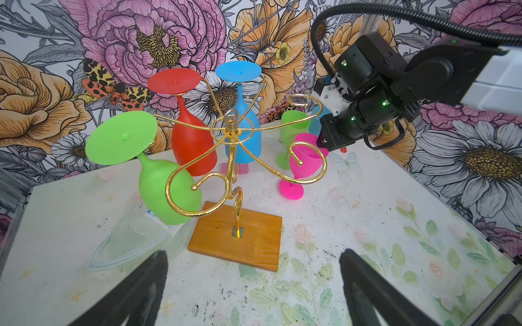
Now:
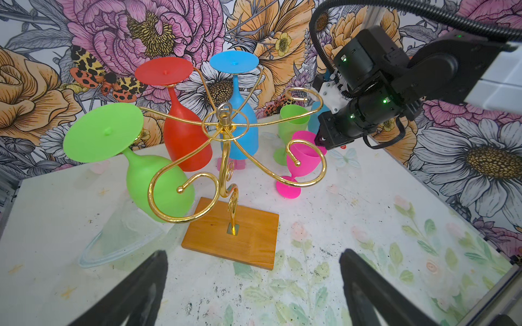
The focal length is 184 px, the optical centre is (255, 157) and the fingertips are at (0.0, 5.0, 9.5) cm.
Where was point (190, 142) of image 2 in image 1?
[198, 147]
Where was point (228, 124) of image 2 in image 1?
[234, 128]
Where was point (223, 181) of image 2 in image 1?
[230, 182]
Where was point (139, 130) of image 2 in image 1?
[154, 135]
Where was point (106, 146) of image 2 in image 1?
[123, 151]
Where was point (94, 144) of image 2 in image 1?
[113, 148]
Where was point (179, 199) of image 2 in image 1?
[191, 199]
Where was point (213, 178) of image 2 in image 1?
[224, 177]
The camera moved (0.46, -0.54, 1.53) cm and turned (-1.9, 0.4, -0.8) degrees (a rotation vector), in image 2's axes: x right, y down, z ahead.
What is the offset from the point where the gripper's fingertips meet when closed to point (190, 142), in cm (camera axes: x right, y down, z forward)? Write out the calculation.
Same point in image 1: (198, 147)
Lens distortion: small
Corrected for the turn = (198, 147) rotated by (1.9, -0.4, 0.8) degrees = (197, 140)
Parallax in x = 197 - 190 = 7 px, too small to triangulate
Depth by eye ≈ 32.0 cm
Right of the camera = (x - centre x) · depth / focal length = (190 - 255) · 32.0 / 184 = -11.3 cm
Down from the camera = (y - centre y) · depth / focal length = (142 - 157) · 32.0 / 184 = -2.6 cm
From the fingertips = (right, down, depth) - fingertips = (-11.3, -2.6, 32.0) - (0.0, 5.0, 9.5) = (-11.3, -7.6, 22.5) cm
Is that point where the fingertips would close? no
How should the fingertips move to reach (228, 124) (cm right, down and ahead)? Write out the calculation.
Same point in image 1: (234, 128)
Lens distortion: small
Corrected for the turn = (234, 128) rotated by (1.9, -0.4, 0.8) degrees = (233, 121)
Parallax in x = 233 - 228 = 5 px, too small to triangulate
Depth by eye ≈ 22.1 cm
Right of the camera ≈ -3.3 cm
Down from the camera ≈ -3.8 cm
From the fingertips = (right, down, depth) - fingertips = (-3.3, -3.8, 22.1) - (0.0, 5.0, 9.5) = (-3.3, -8.8, 12.6) cm
Is that point where the fingertips would close? no
